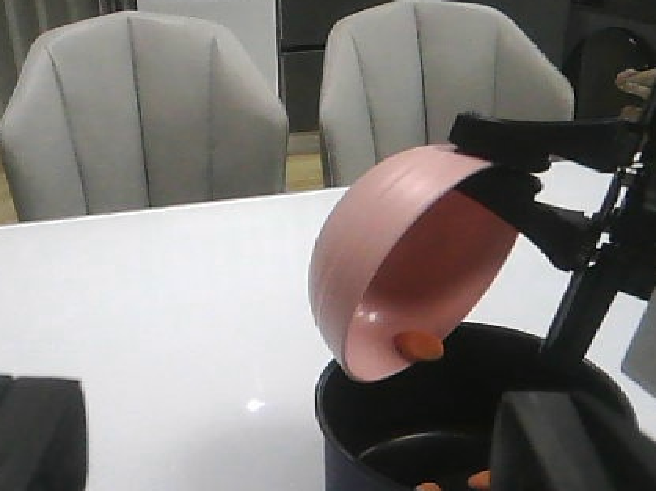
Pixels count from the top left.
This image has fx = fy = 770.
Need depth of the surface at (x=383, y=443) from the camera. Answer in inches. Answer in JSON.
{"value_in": 20.4}

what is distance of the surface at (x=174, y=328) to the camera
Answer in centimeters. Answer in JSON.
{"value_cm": 67.4}

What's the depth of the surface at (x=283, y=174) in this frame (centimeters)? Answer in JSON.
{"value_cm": 137.6}

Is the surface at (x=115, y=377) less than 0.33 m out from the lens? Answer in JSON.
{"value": false}

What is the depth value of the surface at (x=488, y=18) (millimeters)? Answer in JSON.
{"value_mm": 1482}

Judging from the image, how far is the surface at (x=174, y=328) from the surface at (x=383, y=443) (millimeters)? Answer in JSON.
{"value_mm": 240}

